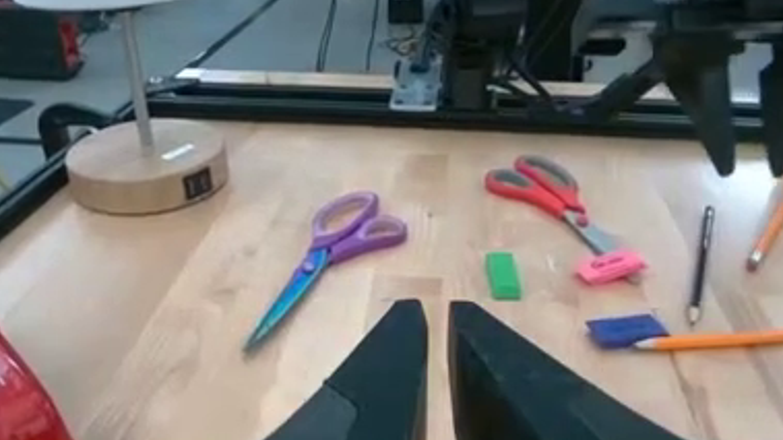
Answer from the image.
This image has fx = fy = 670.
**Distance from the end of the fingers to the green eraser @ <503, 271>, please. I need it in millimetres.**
Around 374 millimetres

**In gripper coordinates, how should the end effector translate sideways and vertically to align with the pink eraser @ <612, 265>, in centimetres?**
15.6 centimetres right, then 13.9 centimetres down

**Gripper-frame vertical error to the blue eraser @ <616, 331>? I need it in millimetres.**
152 millimetres down

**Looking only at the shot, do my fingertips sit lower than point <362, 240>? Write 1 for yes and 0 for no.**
1

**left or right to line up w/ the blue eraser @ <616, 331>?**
Right

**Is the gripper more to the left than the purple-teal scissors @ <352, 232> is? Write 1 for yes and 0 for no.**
0

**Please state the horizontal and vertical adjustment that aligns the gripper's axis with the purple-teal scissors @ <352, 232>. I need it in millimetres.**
31 millimetres left, then 133 millimetres down

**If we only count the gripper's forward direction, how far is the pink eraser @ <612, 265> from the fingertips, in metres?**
Around 0.339 metres

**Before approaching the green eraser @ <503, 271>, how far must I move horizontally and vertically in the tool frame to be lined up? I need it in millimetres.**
78 millimetres right, then 142 millimetres down

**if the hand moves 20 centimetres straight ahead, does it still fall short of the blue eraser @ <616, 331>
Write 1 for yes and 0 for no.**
1

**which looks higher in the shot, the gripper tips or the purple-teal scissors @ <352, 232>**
The purple-teal scissors @ <352, 232>

